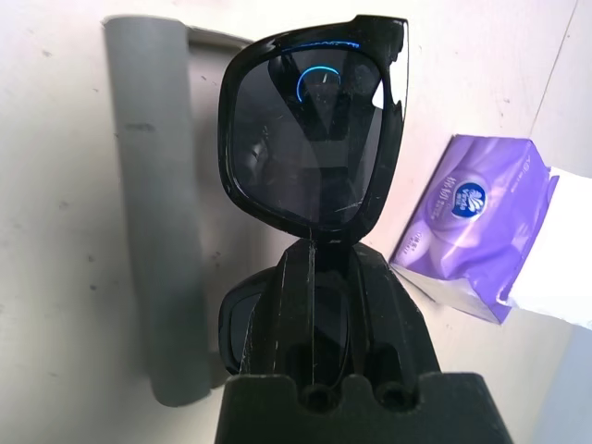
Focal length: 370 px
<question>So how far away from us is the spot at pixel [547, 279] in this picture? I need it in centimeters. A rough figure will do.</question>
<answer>25</answer>
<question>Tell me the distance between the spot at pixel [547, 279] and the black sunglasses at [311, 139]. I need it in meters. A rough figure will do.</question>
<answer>0.23</answer>
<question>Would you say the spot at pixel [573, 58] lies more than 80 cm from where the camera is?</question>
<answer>No</answer>
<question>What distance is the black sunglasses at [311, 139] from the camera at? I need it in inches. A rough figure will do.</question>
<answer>4</answer>
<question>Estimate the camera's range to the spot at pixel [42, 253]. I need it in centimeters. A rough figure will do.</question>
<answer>13</answer>
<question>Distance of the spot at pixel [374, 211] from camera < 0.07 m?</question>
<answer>No</answer>
